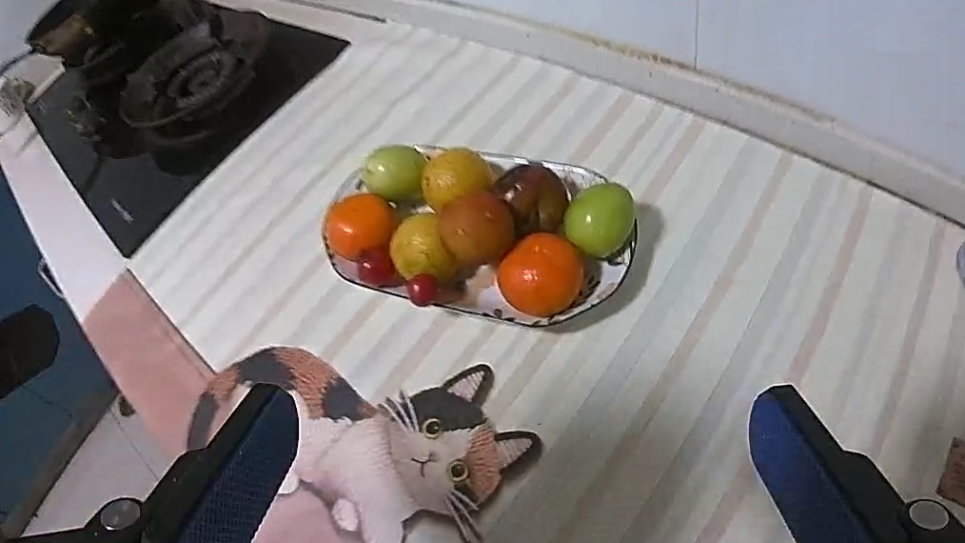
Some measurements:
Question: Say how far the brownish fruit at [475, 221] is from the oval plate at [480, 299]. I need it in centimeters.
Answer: 8.1 cm

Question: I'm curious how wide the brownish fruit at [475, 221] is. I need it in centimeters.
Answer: 5.3 cm

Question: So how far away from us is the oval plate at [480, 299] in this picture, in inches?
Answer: 18.6 in

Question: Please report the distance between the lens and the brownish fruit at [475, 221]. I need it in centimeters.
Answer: 42.0 cm

